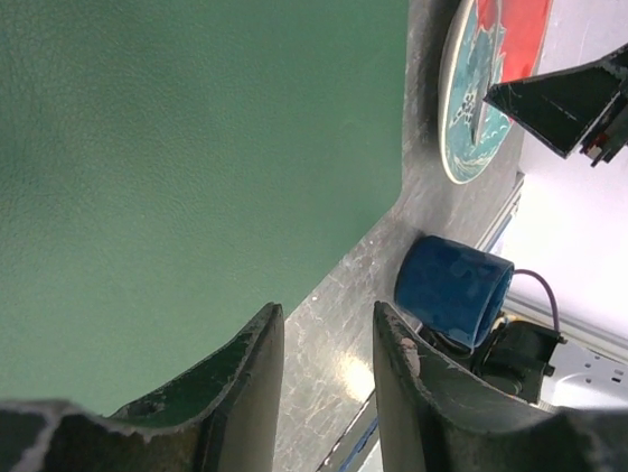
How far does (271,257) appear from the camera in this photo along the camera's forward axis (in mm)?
275

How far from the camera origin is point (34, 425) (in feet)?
0.11

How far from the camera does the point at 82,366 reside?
0.20 m

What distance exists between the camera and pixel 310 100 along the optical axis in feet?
0.83

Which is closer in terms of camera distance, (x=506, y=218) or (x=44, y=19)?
(x=44, y=19)

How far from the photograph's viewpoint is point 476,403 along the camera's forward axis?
71 millimetres

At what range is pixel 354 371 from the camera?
17.84 inches

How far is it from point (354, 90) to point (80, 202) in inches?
6.65

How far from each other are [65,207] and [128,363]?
8.2 centimetres

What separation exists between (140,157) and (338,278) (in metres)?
0.20

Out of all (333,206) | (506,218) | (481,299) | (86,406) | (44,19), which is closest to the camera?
(44,19)

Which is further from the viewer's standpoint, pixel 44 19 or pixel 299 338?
pixel 299 338

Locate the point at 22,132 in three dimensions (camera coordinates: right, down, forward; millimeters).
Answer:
(-86, -31, 147)

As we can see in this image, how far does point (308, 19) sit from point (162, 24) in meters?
0.08

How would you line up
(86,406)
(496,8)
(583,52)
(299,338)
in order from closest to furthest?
(86,406), (299,338), (496,8), (583,52)

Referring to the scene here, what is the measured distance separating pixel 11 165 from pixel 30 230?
0.02 metres

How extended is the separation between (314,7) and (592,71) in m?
0.21

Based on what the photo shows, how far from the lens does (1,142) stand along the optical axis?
0.14m

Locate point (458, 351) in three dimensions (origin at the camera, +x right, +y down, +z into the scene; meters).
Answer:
(0.167, 0.133, 0.548)

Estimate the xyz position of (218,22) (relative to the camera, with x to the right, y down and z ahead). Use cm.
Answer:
(-3.6, -8.2, 18.9)

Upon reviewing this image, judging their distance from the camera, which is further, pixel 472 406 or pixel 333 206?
pixel 333 206

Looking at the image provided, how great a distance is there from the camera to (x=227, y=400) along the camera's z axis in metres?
0.08

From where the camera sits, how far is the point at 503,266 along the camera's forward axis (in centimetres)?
43.7
